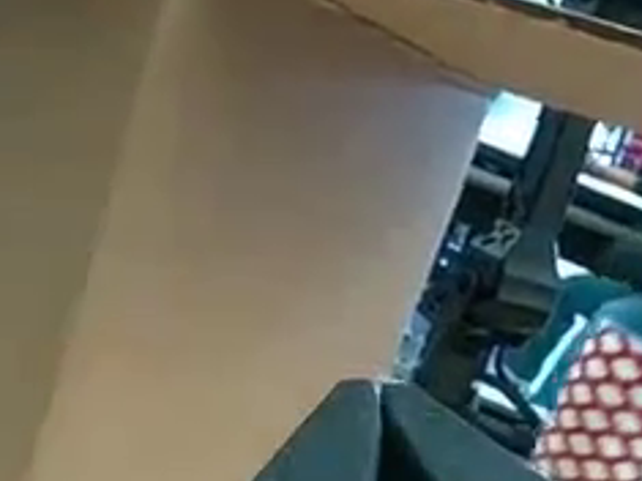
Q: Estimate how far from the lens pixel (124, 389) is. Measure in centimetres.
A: approx. 24.9 cm
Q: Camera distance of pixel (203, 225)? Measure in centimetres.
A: approx. 24.8 cm
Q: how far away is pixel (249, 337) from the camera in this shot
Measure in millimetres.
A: approx. 298 mm
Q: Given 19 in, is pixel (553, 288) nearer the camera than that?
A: no
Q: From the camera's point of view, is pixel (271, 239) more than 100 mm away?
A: yes
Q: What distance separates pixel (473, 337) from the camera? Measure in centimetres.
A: approx. 74.0 cm
